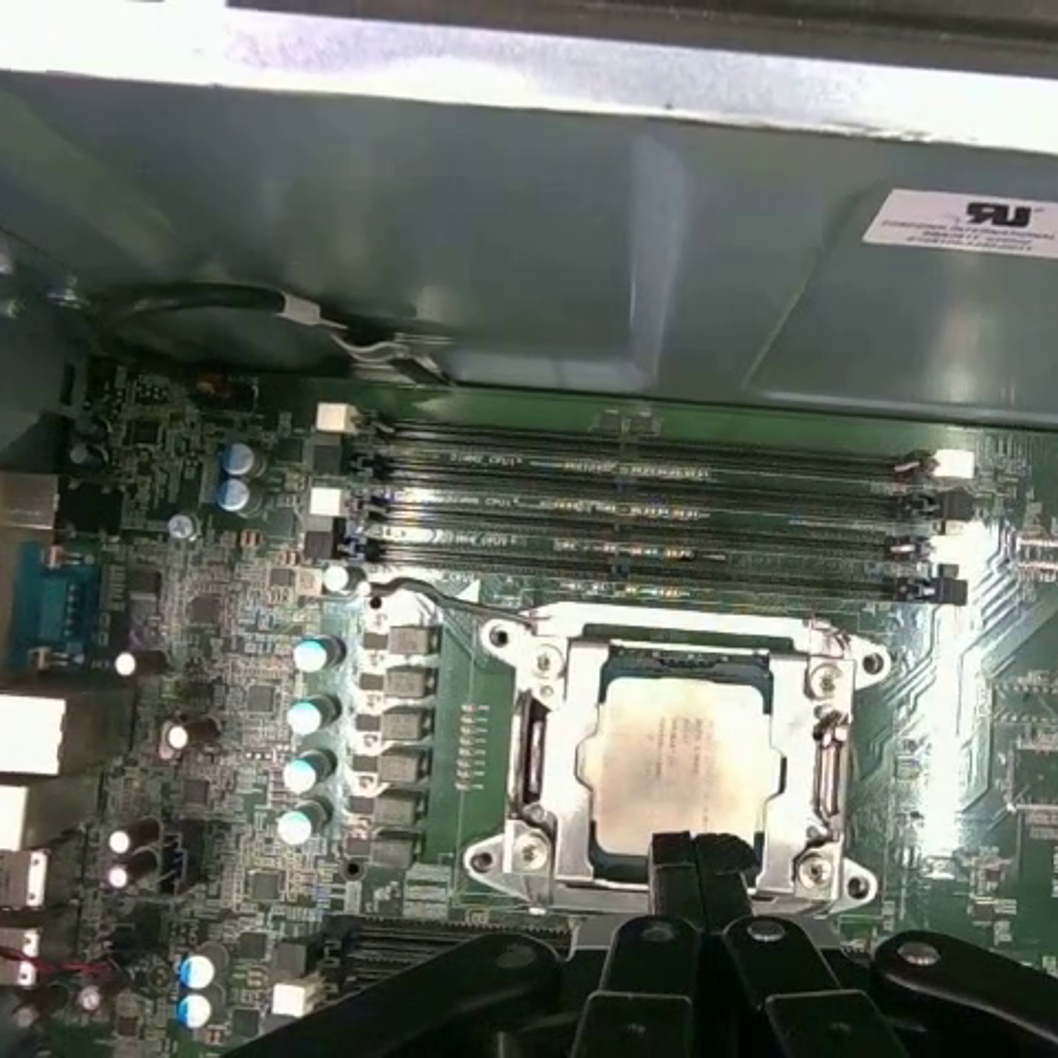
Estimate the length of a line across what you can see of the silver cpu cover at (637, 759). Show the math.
Actual size ≈ 8.2 cm
Endpoints: (512, 752), (844, 772)
Size in the image = √((844 − 512)² + (772 − 752)²) = 333 px
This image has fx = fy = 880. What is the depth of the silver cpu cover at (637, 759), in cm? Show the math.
Distance = focal length × actual size / size in the image = 880 × 8.2 / 333 = 21.7 cm
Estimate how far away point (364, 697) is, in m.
0.218
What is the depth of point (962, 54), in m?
0.076
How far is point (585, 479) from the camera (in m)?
0.222
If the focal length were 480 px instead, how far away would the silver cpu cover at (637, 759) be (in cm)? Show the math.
Distance = focal length × actual size / size in the image = 480 × 8.2 / 333 = 11.8 cm
